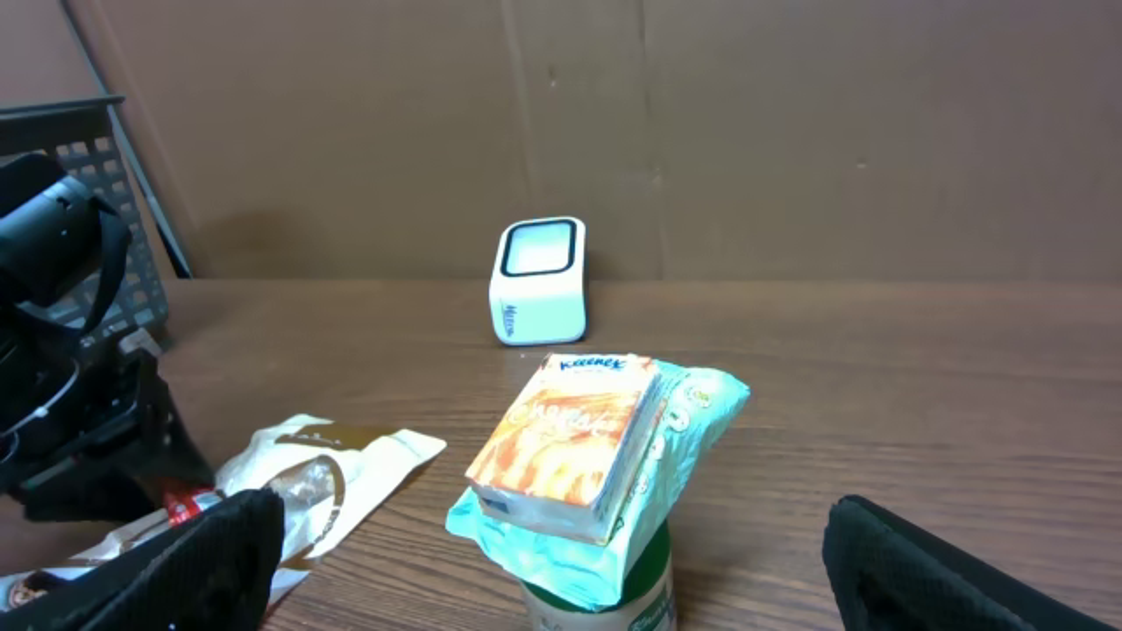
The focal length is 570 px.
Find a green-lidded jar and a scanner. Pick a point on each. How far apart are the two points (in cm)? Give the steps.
Green-lidded jar: pixel (653, 575), depth ≈ 22.0 cm
Scanner: pixel (539, 279), depth ≈ 53.1 cm
Offset across the image ≈ 14.4 cm
Depth offset = 53.1 - 22.0 = 31.1 cm
Straight-line distance = √(offset across the image² + depth offset²) = √(14.4² + 31.1²) = 34.3 cm
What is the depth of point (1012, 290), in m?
0.507
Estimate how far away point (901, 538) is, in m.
0.075
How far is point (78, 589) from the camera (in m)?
0.061
